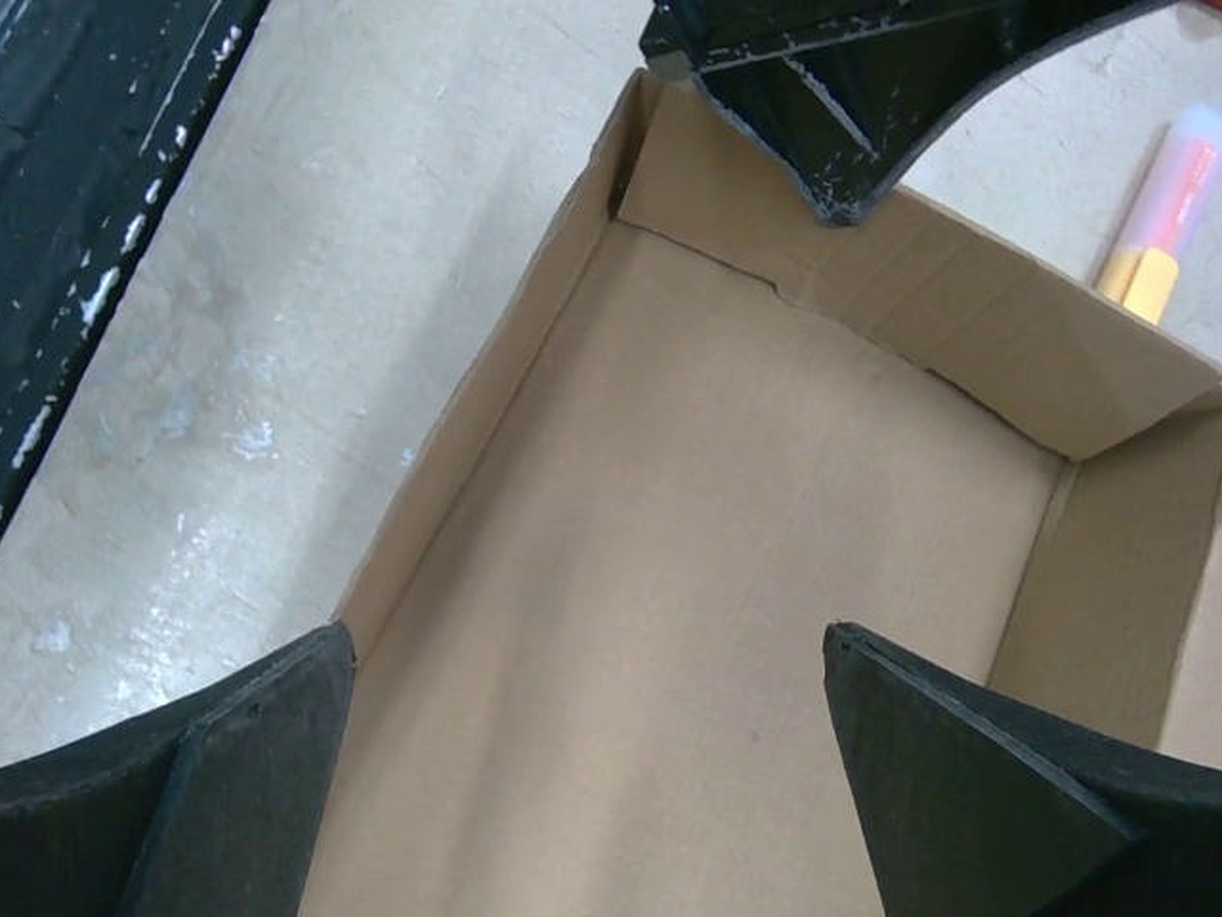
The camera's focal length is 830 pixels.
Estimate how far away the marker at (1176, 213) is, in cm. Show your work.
Actual size ≈ 2.2 cm
Edges: (1138, 197), (1197, 222)
Apparent size = √((1197 − 1138)² + (222 − 197)²) = 64 px
Distance from the camera = focal length × actual size / apparent size = 830 × 2.2 / 64 = 28.5 cm
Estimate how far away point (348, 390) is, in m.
0.254
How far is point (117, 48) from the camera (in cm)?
25.9
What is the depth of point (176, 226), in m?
0.255
